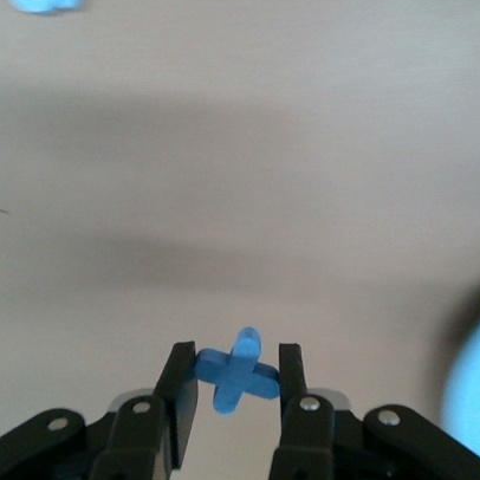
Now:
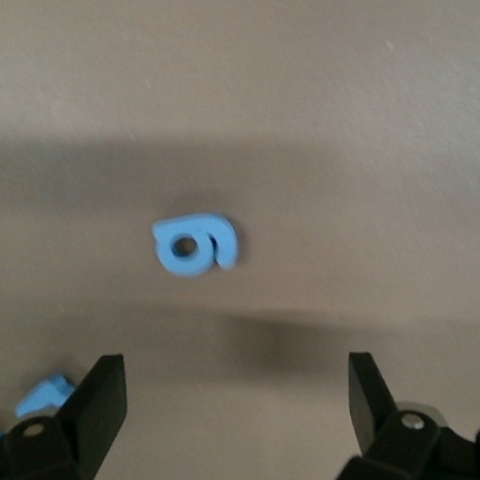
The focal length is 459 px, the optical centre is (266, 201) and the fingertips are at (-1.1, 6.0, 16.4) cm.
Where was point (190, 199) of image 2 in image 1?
out of view
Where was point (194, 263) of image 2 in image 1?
[42, 3]
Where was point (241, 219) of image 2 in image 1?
out of view
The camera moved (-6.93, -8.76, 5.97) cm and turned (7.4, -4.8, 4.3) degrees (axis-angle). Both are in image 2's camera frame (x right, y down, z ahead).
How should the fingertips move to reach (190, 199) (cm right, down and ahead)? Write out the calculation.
Match in image 1: out of view, so can't triangulate
Depth ≈ 19.3 cm
Right of the camera = (x − centre x) × depth / focal length = (190 − 266) × 19.3 / 459 = -3.2 cm
Down from the camera = (y − centre y) × depth / focal length = (199 − 201) × 19.3 / 459 = -0.1 cm
Offset = (right, down, depth) − fingertips = (-3.2, -0.1, 19.3) − (-1.1, 6.0, 16.4) = (-2.1, -6.1, 2.9) cm
Between the fingers? no
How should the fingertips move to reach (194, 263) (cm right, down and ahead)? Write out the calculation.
Match in image 1: (42, 3)
Lens distortion: small
With the camera's turn undone = (42, 3) rotated by (-7.4, 4.8, -4.3) degrees = (85, 90)
Disparity in y = 90 − 263 = -173 px
Pixels from centre = 90 − 201 = -111 px
Depth = (focal length × move down − pixels from centre × move ahead) / disparity = (459 × (-8.76) − (-111) × 5.97) / (-173) = (-4020.84 − (-662.67)) / (-173) = -3358.17 / (-173) = 19.4 cm
Right of the camera = (x − centre x) × depth / focal length = (194 − 266) × 19.4 / 459 = -3.0 cm
Down from the camera = (y − centre y) × depth / focal length = (263 − 201) × 19.4 / 459 = 2.6 cm
Offset = (right, down, depth) − fingertips = (-3.0, 2.6, 19.4) − (-1.1, 6.0, 16.4) = (-1.9, -3.4, 3.0) cm
Between the fingers? no
